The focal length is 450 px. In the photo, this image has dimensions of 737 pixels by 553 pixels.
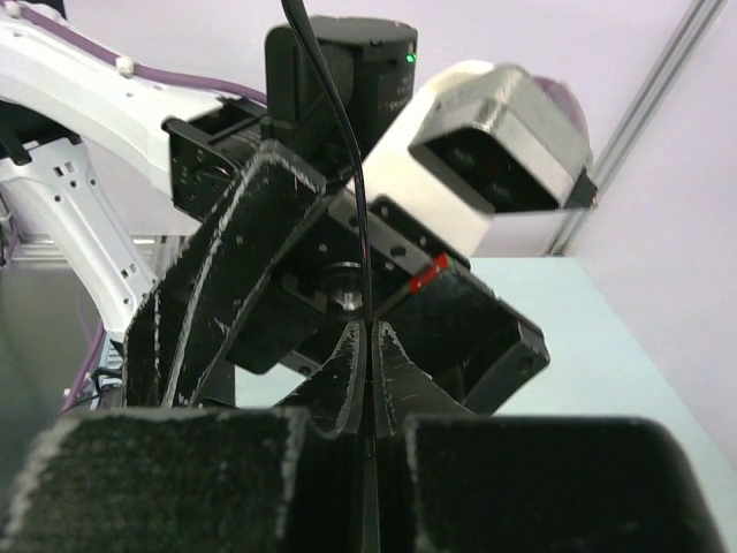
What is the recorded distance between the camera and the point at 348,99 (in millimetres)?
206

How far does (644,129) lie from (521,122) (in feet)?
2.70

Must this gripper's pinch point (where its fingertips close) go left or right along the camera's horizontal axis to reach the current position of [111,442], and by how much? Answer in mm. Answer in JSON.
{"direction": "left", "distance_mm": 18}

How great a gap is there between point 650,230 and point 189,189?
0.78m

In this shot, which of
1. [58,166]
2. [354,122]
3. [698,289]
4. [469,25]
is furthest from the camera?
[698,289]

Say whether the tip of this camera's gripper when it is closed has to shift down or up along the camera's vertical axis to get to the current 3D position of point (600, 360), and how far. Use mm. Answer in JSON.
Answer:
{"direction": "down", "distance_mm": 119}

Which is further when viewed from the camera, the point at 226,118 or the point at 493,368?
the point at 226,118

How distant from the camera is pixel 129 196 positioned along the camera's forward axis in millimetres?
719

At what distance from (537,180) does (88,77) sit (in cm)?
29.2

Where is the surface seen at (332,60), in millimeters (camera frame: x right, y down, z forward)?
(-18, -95, 194)

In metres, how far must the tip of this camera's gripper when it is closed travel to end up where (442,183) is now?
0.06

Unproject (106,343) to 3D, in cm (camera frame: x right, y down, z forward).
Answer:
(-36.9, 8.9, 61.6)

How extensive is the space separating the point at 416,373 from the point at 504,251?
934mm

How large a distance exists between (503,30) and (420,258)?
62.5cm

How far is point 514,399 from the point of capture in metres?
0.67

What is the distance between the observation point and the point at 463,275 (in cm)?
17.4

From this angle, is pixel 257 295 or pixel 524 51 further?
pixel 524 51

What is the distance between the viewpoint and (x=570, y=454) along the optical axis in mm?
32

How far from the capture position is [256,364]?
20.1 cm

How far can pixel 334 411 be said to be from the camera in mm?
77

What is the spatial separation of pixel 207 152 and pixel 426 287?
6.18 inches

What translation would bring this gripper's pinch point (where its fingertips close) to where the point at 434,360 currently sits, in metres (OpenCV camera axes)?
(0.028, 0.018, 0.048)

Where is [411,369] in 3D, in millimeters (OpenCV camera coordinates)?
(8, 20, 100)

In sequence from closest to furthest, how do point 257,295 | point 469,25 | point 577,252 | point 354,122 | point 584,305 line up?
point 257,295, point 354,122, point 469,25, point 584,305, point 577,252

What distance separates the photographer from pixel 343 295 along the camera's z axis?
0.19m

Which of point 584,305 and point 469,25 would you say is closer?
point 469,25

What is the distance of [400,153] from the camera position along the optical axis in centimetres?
16.2
